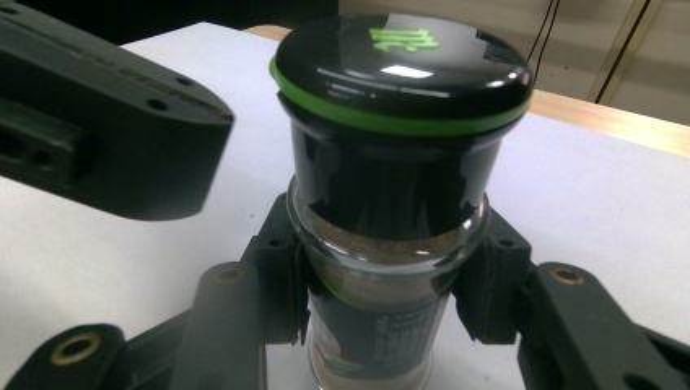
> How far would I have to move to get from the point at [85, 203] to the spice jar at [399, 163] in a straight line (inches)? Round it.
It comes to 2 inches.
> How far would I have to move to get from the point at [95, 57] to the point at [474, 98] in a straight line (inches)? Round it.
It comes to 2 inches.
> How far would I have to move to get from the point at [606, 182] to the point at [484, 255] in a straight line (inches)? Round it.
It comes to 7 inches.
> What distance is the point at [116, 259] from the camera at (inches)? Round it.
Estimated at 6 inches.
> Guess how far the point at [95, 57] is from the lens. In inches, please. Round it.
It's about 2 inches away.
